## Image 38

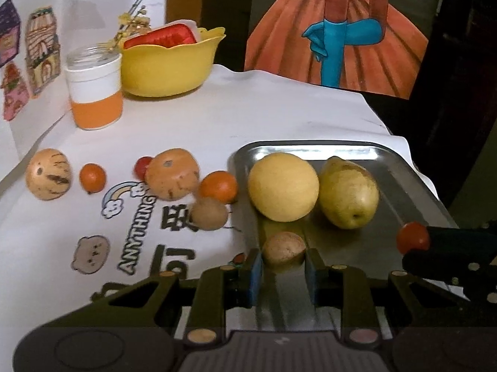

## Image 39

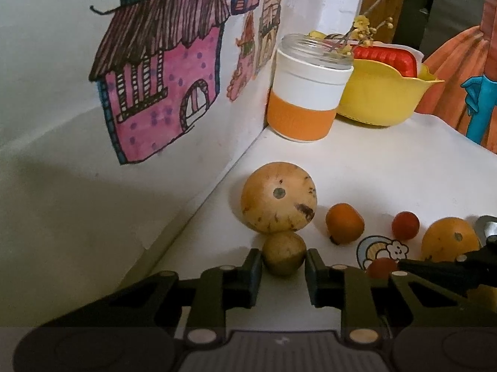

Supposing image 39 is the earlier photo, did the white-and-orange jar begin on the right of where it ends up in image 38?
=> yes
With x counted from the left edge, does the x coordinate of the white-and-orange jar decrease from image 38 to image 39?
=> no
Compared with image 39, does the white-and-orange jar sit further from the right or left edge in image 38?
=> right
